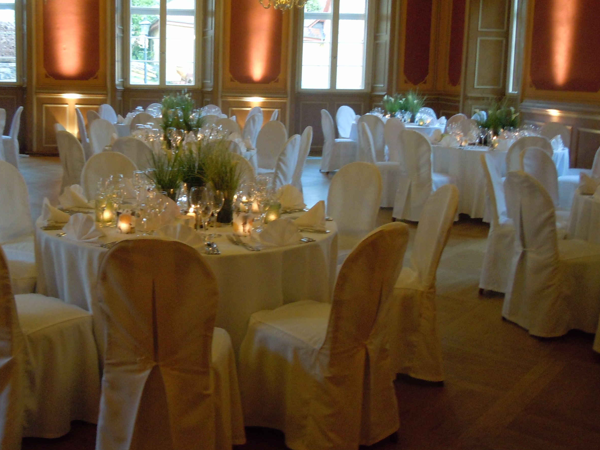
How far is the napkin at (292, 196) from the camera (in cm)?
411.5
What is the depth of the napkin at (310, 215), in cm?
360.0
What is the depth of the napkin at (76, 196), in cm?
371.1
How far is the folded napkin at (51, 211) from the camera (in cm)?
372.4
